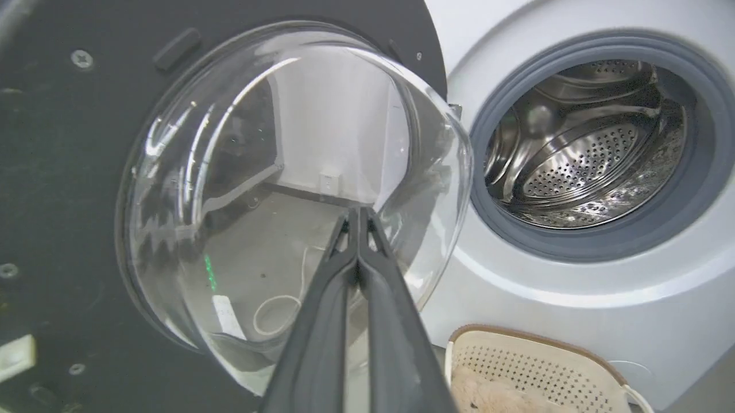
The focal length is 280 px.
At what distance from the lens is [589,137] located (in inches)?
25.92

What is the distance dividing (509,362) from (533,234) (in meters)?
0.26

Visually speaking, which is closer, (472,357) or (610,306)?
(610,306)

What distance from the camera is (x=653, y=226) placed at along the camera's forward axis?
39.6cm

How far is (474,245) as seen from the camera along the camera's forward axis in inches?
19.83

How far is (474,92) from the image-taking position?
403mm

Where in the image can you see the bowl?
(275, 172)

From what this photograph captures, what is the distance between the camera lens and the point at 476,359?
21.57 inches

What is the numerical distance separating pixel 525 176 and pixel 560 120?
0.16 meters

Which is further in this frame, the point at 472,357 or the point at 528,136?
the point at 528,136

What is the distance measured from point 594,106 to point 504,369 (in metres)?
0.61

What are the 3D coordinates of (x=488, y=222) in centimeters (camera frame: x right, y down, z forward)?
(20.9, 3.8, 47.7)

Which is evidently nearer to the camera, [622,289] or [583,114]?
[622,289]

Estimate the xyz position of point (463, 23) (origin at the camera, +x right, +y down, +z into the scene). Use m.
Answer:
(0.127, -0.230, 0.358)

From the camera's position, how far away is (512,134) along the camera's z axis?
722 mm

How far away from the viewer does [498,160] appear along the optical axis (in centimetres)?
76.6

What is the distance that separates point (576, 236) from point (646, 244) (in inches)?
3.59

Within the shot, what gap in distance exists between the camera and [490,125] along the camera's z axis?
41.3cm
